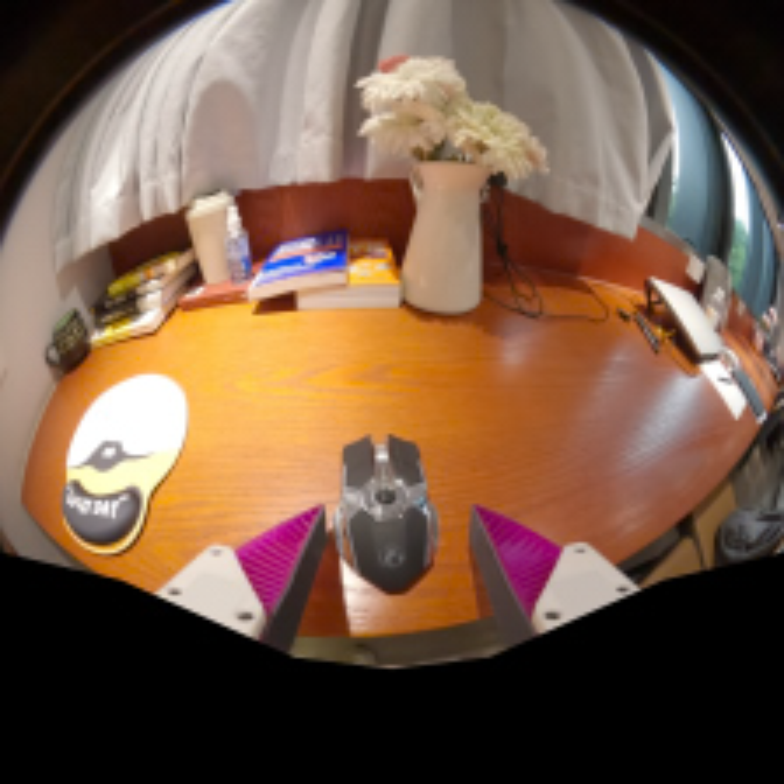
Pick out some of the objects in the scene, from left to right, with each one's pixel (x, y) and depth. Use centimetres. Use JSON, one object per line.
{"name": "white paper cup", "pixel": [208, 218], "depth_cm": 36.3}
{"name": "clear spray bottle", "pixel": [239, 264], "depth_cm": 41.9}
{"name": "blue book", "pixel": [316, 260], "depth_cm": 42.4}
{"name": "yellow book", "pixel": [372, 281], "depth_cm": 41.7}
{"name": "black computer mouse", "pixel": [386, 523], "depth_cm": 17.8}
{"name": "white ceramic vase", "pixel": [442, 264], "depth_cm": 38.4}
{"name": "black cable", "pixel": [530, 306], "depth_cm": 47.5}

